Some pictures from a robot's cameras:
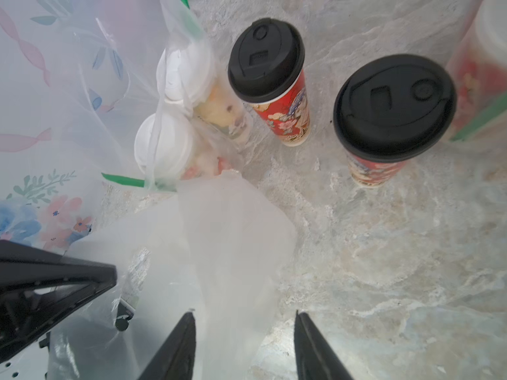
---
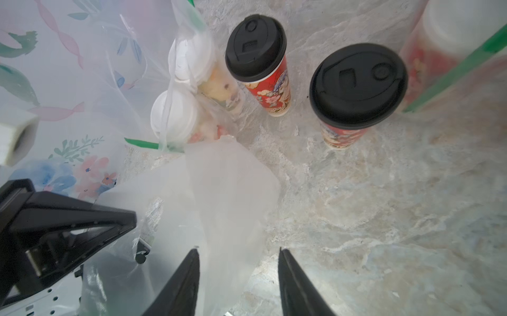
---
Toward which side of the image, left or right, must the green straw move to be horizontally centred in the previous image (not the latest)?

Left.

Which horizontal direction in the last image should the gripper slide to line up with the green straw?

Right.

